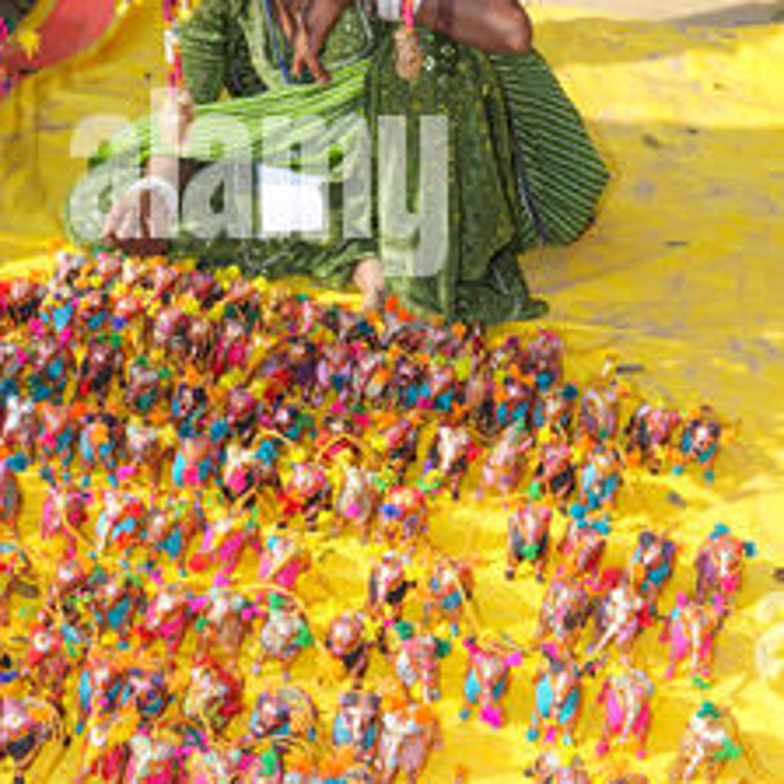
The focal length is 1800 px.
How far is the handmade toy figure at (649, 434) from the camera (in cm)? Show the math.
Endpoints: (654, 404), (654, 472)
True size ≈ 16.0 cm
Apparent size = 472 - 404 = 68 px
Distance from the camera = focal length * true size / apparent size = 1800 * 16.0 / 68 = 423.5 cm
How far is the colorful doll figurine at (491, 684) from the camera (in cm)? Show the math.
Endpoints: (500, 643), (479, 721)
True size ≈ 16.3 cm
Apparent size = sqrt((500 - 479)^2 + (721 - 643)^2) = 81 px
Distance from the camera = focal length * true size / apparent size = 1800 * 16.3 / 81 = 362.2 cm
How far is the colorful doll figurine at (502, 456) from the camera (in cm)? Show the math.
Endpoints: (519, 425), (493, 494)
True size ≈ 17.0 cm
Apparent size = sqrt((519 - 493)^2 + (494 - 425)^2) = 74 px
Distance from the camera = focal length * true size / apparent size = 1800 * 17.0 / 74 = 413.5 cm
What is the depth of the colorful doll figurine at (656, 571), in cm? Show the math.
Endpoints: (672, 538), (649, 612)
True size ≈ 16.3 cm
Apparent size = sqrt((672 - 649)^2 + (612 - 538)^2) = 77 px
Distance from the camera = focal length * true size / apparent size = 1800 * 16.3 / 77 = 381.0 cm
